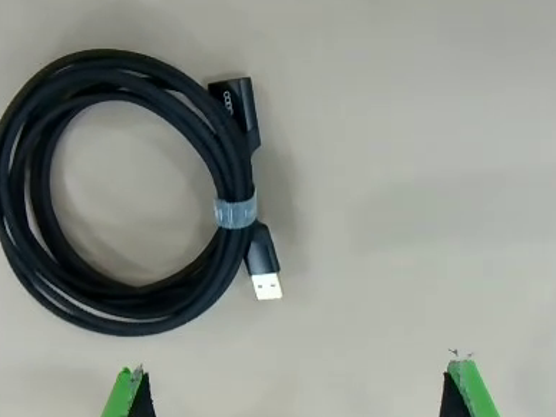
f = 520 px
The estimated distance from the surface at <381, 10> to the surface at <320, 410> is 20.7 centimeters.
From where the picture was taken, the surface at <25, 204> is about 21.9 centimeters away.
The distance separating the surface at <25, 204> and the surface at <522, 138> is roughly 23.1 centimeters.
Between the surface at <522, 138> and the surface at <509, 358>, the nearer to the camera turns out to be the surface at <522, 138>.
Relative to the camera, the surface at <416, 164> sits at a depth of 22.7 centimeters.
Seen from the camera, of the surface at <320, 410> and the surface at <381, 10> the further one is the surface at <320, 410>.
From the viewpoint of this photo, the surface at <99, 238> is 23.7 centimeters away.
